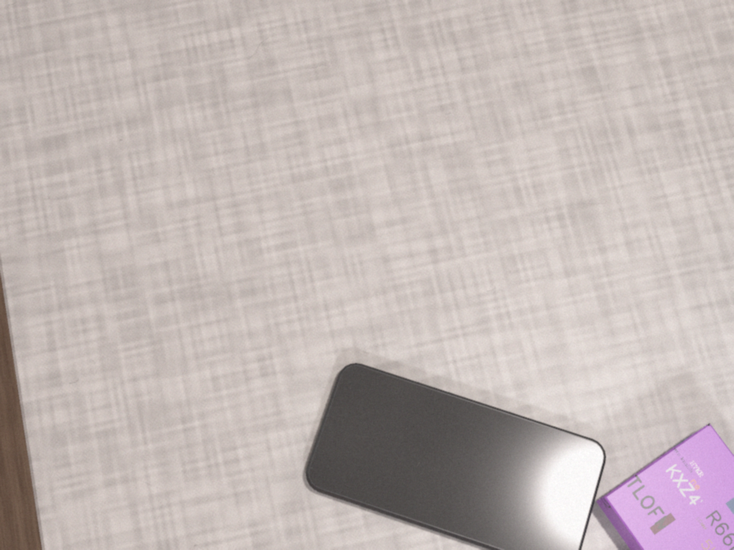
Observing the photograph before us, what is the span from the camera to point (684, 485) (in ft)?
2.043

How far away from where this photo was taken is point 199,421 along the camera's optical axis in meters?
0.659

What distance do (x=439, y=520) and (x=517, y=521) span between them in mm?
41

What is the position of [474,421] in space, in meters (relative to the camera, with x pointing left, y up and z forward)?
(-0.057, -0.078, 0.650)

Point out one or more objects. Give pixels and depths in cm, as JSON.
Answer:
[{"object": "phone", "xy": [454, 464], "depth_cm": 64.4}]

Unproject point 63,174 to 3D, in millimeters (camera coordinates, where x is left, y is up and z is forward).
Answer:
(174, 58, 698)

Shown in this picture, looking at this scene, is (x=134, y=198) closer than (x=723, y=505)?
No

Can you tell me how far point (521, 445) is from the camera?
646 mm

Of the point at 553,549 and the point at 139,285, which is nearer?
the point at 553,549

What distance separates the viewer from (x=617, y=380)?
664mm

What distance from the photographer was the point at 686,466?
62.5 centimetres

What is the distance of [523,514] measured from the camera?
0.636 metres

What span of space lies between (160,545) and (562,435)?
22.0 centimetres

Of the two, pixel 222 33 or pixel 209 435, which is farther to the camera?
pixel 222 33

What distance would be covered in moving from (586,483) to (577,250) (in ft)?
0.429

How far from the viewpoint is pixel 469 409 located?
25.65 inches

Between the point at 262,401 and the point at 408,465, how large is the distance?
8.7 centimetres

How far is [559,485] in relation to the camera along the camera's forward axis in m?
0.640
